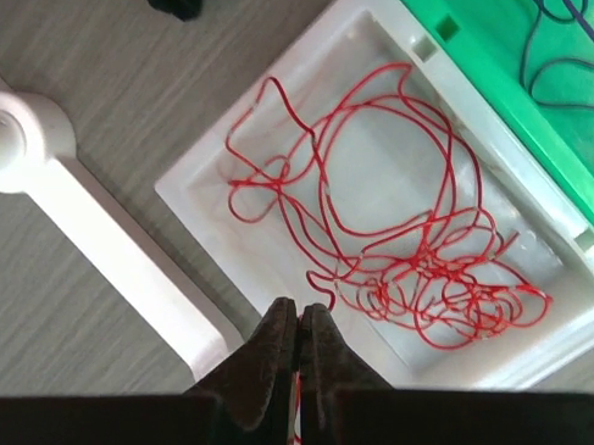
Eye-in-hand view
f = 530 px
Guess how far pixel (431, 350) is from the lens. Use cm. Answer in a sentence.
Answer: It's 27.6 centimetres away.
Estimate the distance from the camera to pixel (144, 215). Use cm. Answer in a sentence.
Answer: I'd estimate 31.2 centimetres.
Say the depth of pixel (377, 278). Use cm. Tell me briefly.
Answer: Roughly 27.4 centimetres from the viewpoint.
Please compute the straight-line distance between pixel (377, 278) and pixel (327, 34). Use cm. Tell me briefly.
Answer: roughly 12.9 centimetres
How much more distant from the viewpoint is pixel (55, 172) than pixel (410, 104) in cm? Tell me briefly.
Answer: 4.0 centimetres behind.
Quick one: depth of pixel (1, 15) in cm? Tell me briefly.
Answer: Looks like 31.4 centimetres.
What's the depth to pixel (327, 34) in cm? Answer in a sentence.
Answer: I'd estimate 19.4 centimetres.
